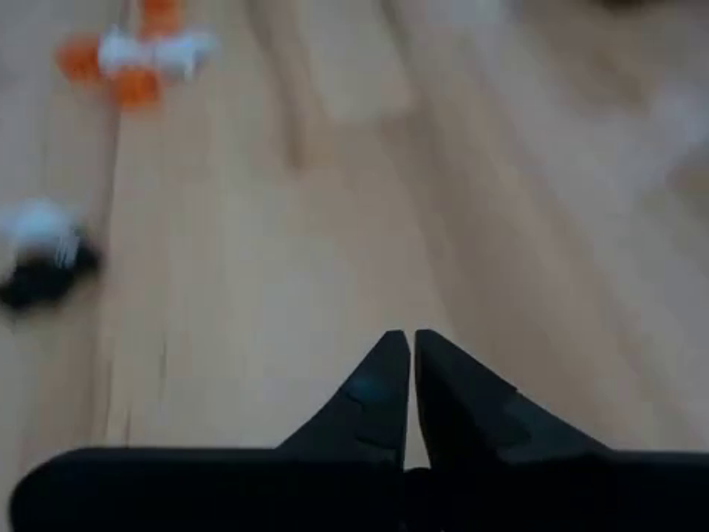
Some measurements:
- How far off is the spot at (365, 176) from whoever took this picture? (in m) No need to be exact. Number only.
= 0.19
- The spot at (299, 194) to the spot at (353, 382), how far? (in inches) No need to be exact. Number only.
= 5
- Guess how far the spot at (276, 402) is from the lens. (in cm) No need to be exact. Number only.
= 14
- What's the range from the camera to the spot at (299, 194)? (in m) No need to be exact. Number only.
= 0.19
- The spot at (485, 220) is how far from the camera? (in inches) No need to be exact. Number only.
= 7
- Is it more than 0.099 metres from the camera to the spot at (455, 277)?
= Yes.
